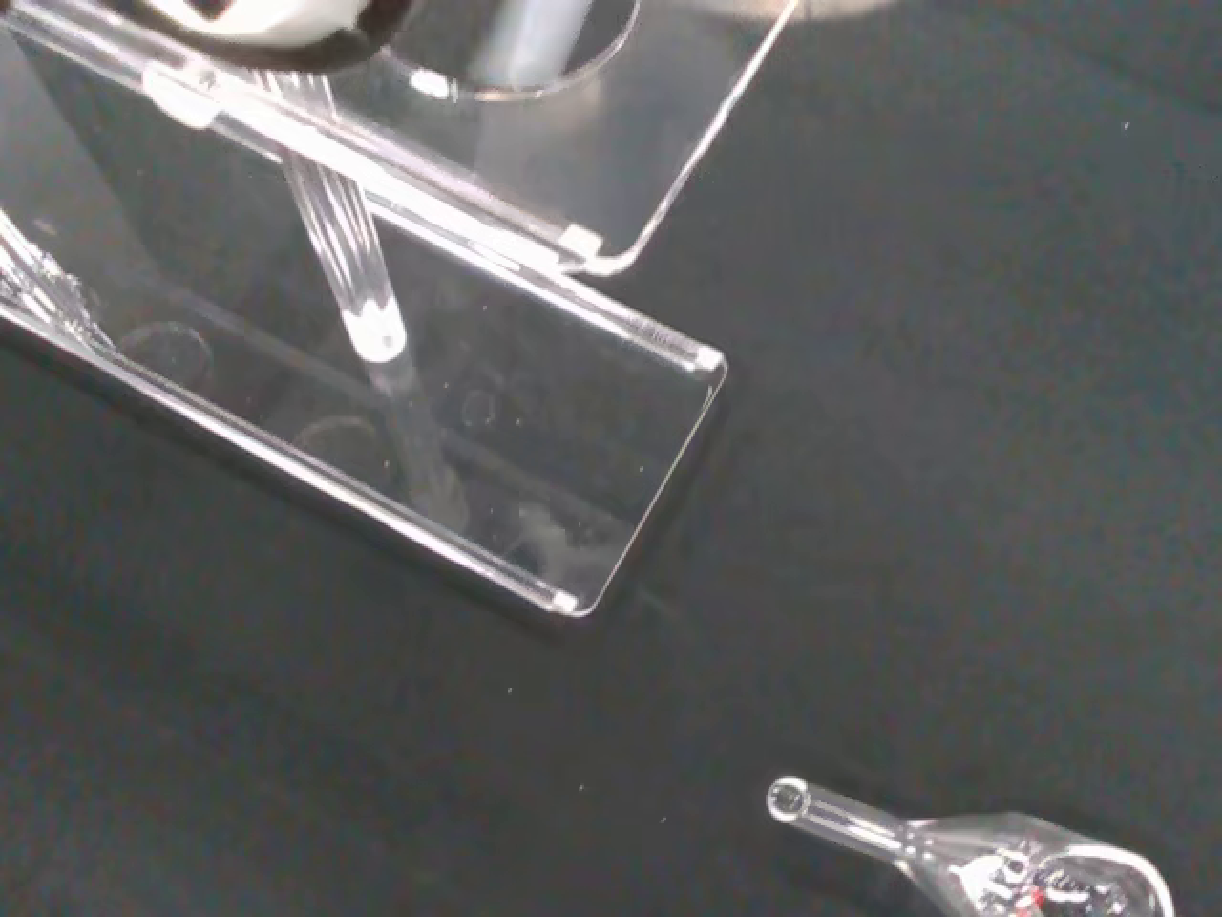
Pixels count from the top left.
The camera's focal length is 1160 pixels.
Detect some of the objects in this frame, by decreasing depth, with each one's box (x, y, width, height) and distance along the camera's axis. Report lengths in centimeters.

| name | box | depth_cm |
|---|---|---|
| clear acrylic rack | [0, 0, 798, 617] | 32.2 |
| clear glass flask | [768, 778, 406, 139] | 30.9 |

